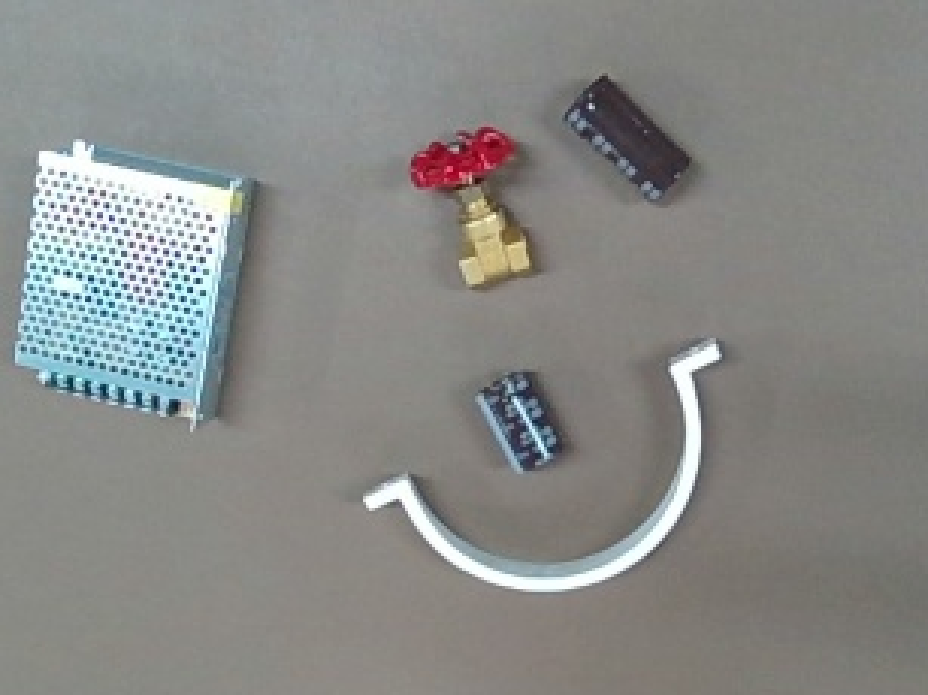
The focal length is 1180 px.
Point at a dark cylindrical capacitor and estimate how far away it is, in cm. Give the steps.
Position in the image: (627, 137)
Endpoints: (579, 93), (675, 185)
Size in pixels = √((675 - 579)² + (185 - 93)²) = 133 px
Actual size ≈ 6.4 cm
Distance = focal length · actual size / size in pixels = 1180 · 6.4 / 133 = 56.8 cm
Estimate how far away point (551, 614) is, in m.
0.643
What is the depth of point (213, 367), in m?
0.612
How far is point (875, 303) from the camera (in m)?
0.595
